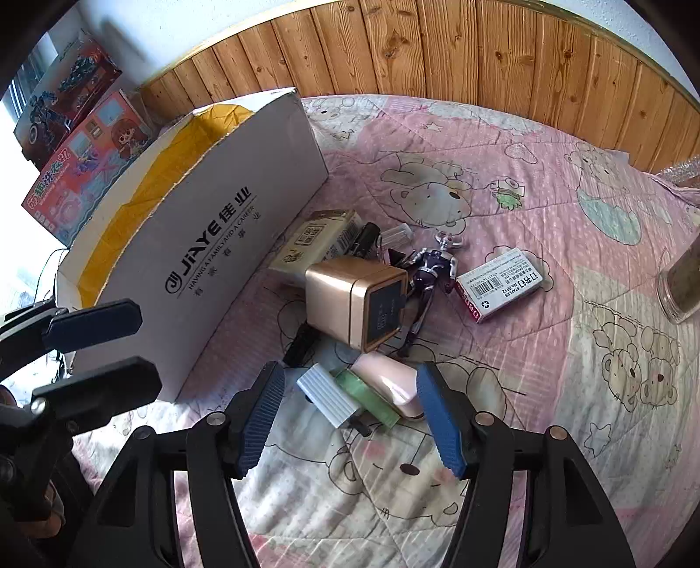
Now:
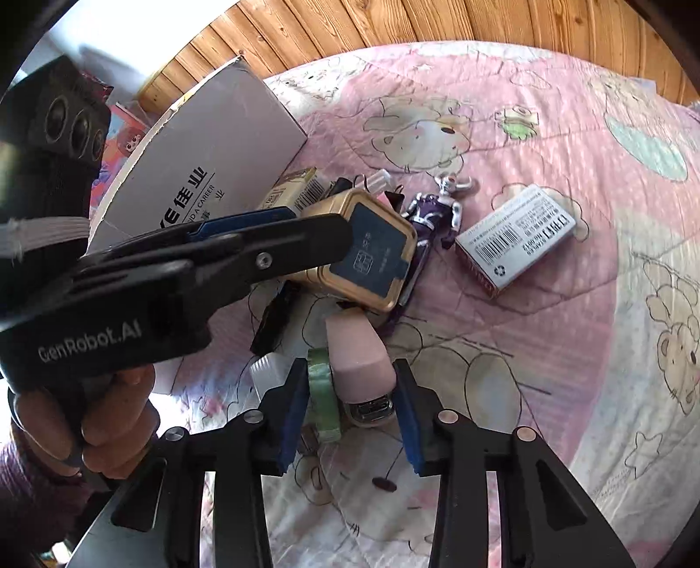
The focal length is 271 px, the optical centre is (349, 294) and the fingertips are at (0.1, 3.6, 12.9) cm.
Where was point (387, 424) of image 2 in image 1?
[415, 422]
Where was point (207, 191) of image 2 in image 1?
[247, 210]
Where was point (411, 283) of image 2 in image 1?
[422, 316]
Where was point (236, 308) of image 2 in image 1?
[265, 324]
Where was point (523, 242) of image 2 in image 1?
[503, 287]
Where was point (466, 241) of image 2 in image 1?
[464, 281]
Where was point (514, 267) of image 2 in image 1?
[496, 303]
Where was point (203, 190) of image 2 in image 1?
[244, 209]
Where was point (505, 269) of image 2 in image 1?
[489, 304]
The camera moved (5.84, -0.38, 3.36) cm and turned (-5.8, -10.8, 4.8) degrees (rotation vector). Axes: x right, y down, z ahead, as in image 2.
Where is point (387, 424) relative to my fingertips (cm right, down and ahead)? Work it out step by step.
Same point in image 1: (415, 422)
Lens distortion: noticeable, but triangulation still works here
With the camera's turn undone = (415, 422) rotated by (5.8, 10.8, -4.8) degrees = (478, 389)
Disparity in x = 478 - 387 = 91 px
Pixels from centre = 478 - 349 = 129 px
Depth = (focal length * move right - pixels from centre * move ahead) / disparity = (271 * 5.84 - 129 * 3.36) / 91 = (1582.64 - 433.44) / 91 = 1149.2 / 91 = 12.6 cm
Right of the camera: about 2.0 cm
Down from the camera: about 6.6 cm
Offset = (right, down, depth) - fingertips = (2.0, 6.6, 12.6) - (0.1, 3.6, 12.9) = (1.9, 3.0, -0.3) cm
Between the fingers? no
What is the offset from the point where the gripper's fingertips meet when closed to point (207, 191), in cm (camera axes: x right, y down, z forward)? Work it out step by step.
Same point in image 1: (247, 210)
Lens distortion: too large to triangulate
Estimated depth: about 18.7 cm
Right of the camera: about -11.6 cm
Down from the camera: about -8.5 cm
Offset = (right, down, depth) - fingertips = (-11.6, -8.5, 18.7) - (0.1, 3.6, 12.9) = (-11.7, -12.1, 5.8) cm
Between the fingers? no
